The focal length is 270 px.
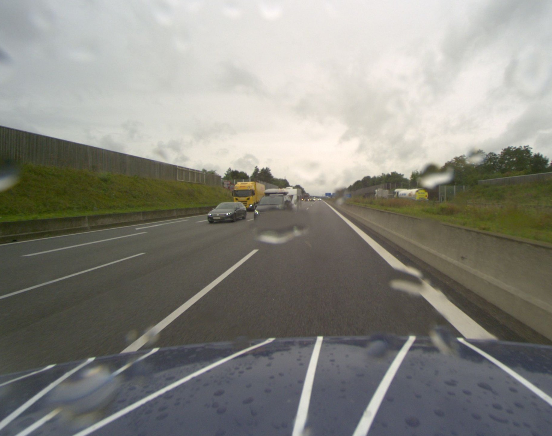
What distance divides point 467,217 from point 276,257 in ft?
19.2

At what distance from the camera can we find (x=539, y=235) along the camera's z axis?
4.52 meters

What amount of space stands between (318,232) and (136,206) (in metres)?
20.8

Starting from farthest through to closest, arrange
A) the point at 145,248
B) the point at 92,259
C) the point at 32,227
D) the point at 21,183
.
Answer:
the point at 21,183, the point at 32,227, the point at 145,248, the point at 92,259

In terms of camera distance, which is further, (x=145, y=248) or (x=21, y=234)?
(x=21, y=234)

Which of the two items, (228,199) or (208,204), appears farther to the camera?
(228,199)

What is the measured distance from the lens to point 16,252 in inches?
474

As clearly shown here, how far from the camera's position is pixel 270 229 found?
15.2 meters

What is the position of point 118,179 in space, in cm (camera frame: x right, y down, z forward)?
(-1569, -411, 3103)

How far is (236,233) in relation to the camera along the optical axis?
1419cm

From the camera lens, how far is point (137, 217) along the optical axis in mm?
22884

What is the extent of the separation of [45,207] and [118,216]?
389 cm

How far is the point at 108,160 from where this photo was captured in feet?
106

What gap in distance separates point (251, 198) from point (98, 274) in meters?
28.8

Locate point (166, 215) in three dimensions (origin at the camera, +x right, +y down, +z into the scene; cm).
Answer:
(-951, -30, 2665)

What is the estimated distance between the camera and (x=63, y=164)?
27.4m

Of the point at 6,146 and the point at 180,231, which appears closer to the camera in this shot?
the point at 180,231

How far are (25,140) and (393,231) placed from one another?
28513 mm

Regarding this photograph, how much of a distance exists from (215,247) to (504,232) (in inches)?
346

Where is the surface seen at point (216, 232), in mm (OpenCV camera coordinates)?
(-3011, 709, 15441)

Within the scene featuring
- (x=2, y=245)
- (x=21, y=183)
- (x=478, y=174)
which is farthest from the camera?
(x=478, y=174)

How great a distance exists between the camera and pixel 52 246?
13.2 meters

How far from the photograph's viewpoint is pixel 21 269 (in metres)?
8.77
